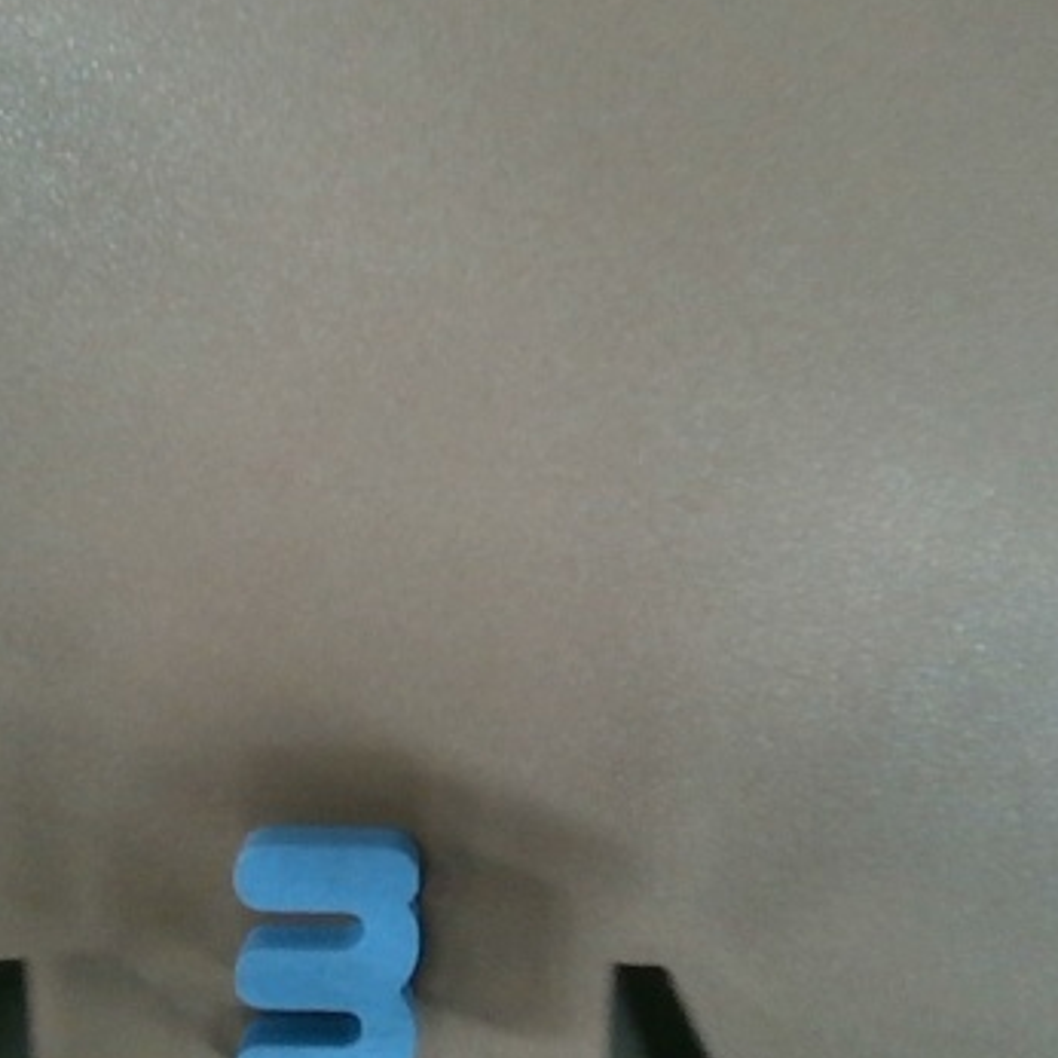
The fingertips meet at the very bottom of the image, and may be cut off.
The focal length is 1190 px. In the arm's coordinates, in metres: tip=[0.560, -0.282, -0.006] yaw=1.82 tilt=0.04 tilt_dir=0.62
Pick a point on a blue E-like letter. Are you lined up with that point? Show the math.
Blue E-like letter: pixel (331, 1038)
Where the gripper would land: (317, 1048)
Offset right in the picture: about 0.003 m
Offset up in the picture: about 0.004 m
Picture right, in the arm's axes = (cos(yaw), sin(yaw)) = (cos(1.82), sin(1.82)) = (-0.247, 0.969)
Picture up, in the arm's axes = (-sin(yaw), cos(yaw)) = (-0.969, -0.247)
Move = offset right * picture right + offset up * picture up = 0.003 * (-0.247, 0.969) + 0.004 * (-0.969, -0.247) = (-0.005, 0.002) m
Goal = tip + move = (0.560, -0.282) + (-0.005, 0.002) = (0.555, -0.280) m
Distance to move = sqrt((-0.005)^2 + 0.002^2) = 0.005 m
Lined up (within 0.02 m)? 0.005 < 0.02, so yes
